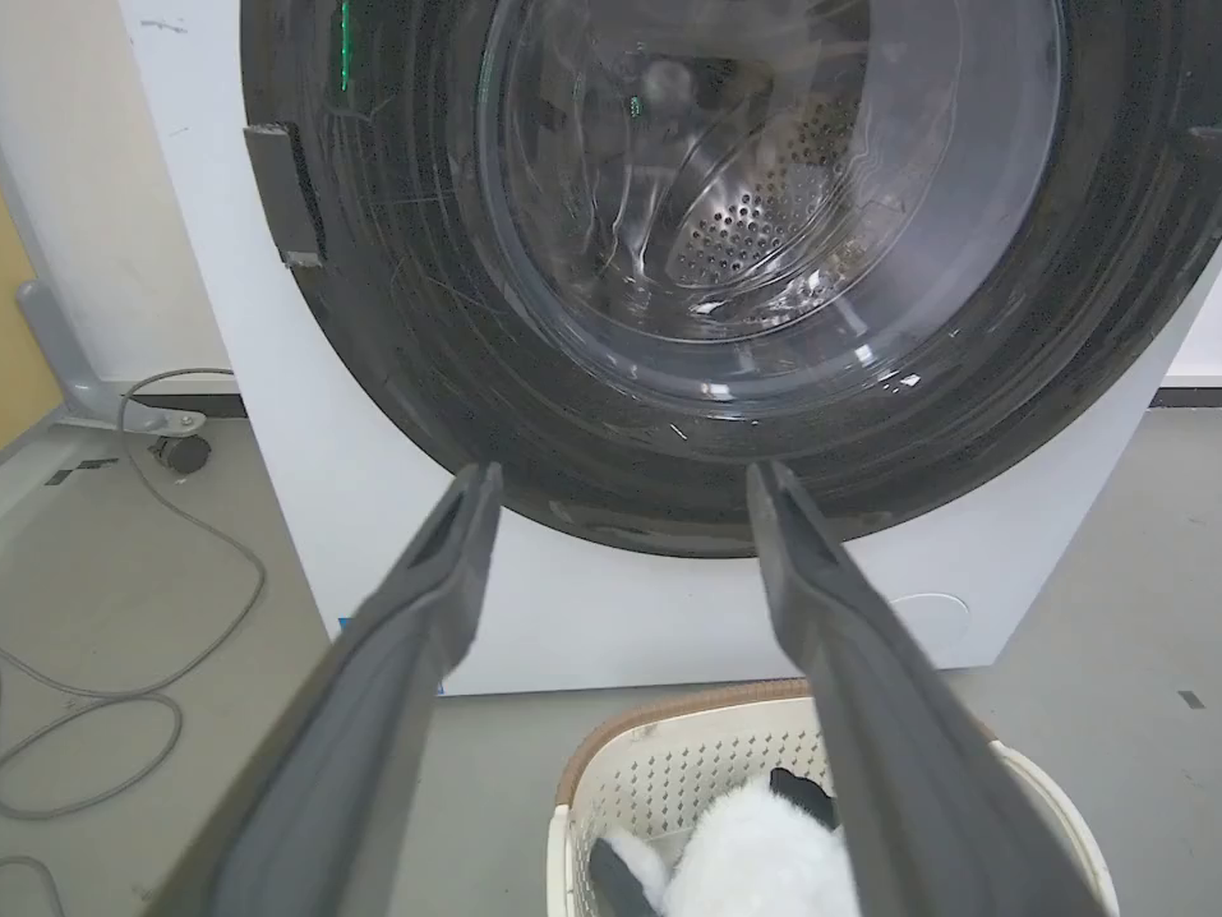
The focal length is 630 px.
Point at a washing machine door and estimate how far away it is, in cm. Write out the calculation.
Location: (399, 318)
Edge pixels: (295, 279), (1198, 279)
Span in the image = 1198 - 295 = 903 px
Real span ~ 47.5 cm
Depth = focal length * real span / span in the image = 630 * 47.5 / 903 = 33.1 cm
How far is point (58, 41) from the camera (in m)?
0.67
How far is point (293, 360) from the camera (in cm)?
36.0
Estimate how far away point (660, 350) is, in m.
0.41
